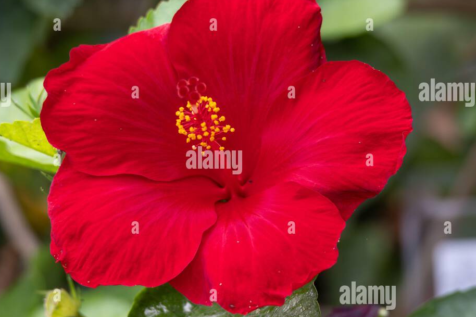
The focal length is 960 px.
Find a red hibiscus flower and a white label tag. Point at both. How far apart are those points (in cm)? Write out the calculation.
Red hibiscus flower: at (216, 105), depth ≈ 32.2 cm
White label tag: at (475, 265), depth ≈ 56.0 cm
Offset in the image plane ≈ 16.8 cm
Depth offset = 56.0 − 32.2 = 23.8 cm
Straight-line distance = √(offset in the image plane² + depth offset²) = √(16.8² + 23.8²) = 29.1 cm
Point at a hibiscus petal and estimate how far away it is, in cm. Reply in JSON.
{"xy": [247, 50], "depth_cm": 31.4}
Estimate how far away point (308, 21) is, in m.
0.310
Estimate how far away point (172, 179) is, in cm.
32.2
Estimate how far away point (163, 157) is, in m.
0.323
